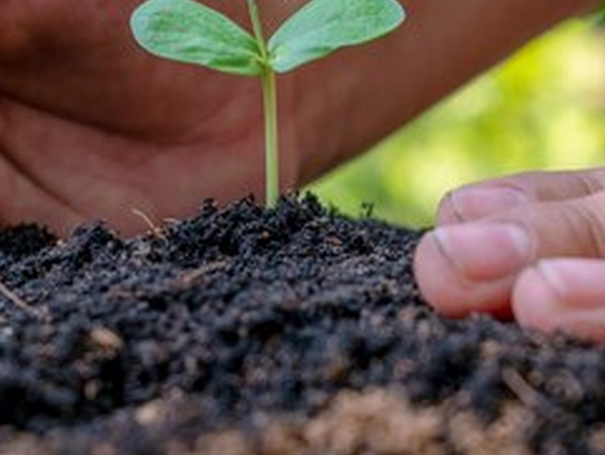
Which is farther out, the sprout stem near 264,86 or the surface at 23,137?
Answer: surface at 23,137
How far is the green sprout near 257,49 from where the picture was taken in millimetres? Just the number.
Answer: 424
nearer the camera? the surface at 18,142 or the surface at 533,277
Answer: surface at 533,277
